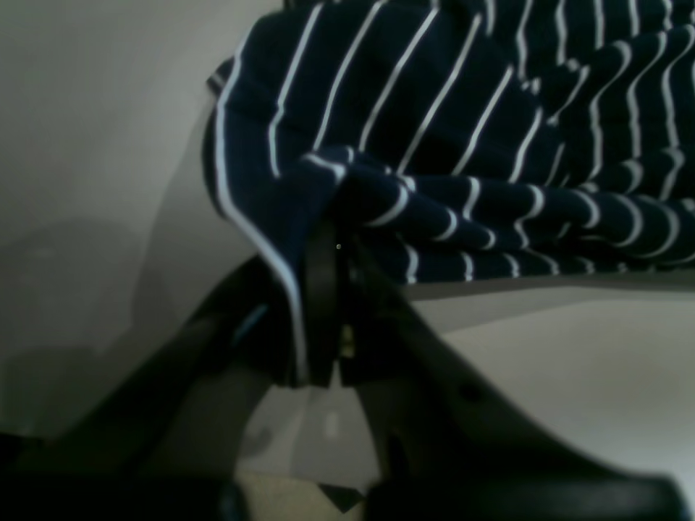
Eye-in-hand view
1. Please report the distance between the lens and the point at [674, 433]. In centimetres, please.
That's 24.1 cm.
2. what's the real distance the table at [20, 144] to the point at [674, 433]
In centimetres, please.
Straight line: 43.1 cm.
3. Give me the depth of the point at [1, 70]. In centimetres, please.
That's 23.1 cm.
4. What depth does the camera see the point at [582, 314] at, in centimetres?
Estimated at 24.2 cm.
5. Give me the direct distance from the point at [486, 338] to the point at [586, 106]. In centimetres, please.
They're about 14.1 cm apart.
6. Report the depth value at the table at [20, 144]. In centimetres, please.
Looks like 23.0 cm.
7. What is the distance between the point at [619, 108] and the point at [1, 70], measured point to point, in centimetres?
It comes to 37.3 cm.
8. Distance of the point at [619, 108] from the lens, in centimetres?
Depth: 23.1 cm.
